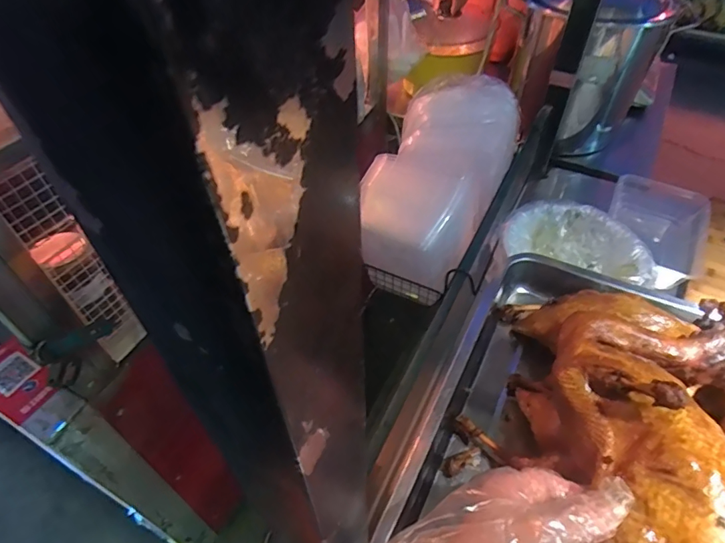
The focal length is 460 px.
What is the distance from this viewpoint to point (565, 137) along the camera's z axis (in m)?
0.964

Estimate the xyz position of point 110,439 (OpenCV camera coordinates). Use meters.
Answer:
(-0.332, 0.221, 0.610)

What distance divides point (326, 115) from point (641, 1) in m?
0.982

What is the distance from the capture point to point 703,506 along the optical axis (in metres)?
0.264

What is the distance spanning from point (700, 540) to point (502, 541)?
109mm

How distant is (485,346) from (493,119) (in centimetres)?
34.4

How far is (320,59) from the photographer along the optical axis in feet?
0.219

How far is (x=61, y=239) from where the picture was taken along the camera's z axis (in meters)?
0.473

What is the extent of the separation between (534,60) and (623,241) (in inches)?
19.13

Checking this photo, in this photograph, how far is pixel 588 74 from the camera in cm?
83.9

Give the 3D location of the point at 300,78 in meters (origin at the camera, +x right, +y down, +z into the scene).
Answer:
(-0.009, -0.027, 0.064)

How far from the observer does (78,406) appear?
54.3 centimetres

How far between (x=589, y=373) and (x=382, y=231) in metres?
0.285

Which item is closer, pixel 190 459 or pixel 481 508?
pixel 481 508

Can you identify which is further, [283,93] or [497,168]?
[497,168]

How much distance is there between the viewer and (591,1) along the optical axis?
27.44 inches

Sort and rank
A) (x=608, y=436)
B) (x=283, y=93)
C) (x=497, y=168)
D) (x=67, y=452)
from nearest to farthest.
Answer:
(x=283, y=93)
(x=608, y=436)
(x=67, y=452)
(x=497, y=168)

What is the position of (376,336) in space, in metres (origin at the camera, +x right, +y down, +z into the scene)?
(0.035, 0.156, 1.120)

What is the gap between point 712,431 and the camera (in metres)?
0.291

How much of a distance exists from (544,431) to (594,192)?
616 millimetres

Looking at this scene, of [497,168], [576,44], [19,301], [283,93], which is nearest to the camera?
[283,93]

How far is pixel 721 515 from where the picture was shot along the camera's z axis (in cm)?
25.9

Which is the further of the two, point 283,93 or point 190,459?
point 190,459
